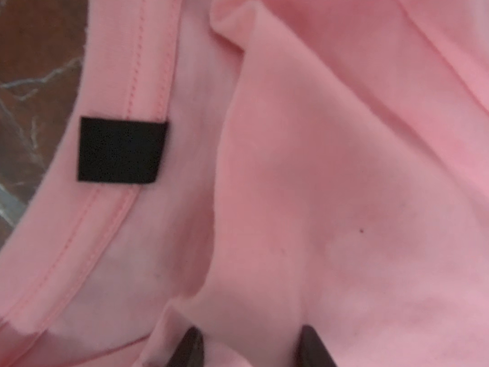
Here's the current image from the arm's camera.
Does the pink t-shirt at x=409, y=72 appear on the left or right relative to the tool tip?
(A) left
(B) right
(B)
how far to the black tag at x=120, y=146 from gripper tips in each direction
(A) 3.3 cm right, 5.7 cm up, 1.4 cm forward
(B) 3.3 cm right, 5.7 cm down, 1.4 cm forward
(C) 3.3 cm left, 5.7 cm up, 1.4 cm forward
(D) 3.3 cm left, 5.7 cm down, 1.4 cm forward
(C)
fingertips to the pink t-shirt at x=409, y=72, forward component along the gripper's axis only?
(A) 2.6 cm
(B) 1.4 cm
(A)
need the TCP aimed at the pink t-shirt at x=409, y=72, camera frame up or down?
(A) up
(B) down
(A)
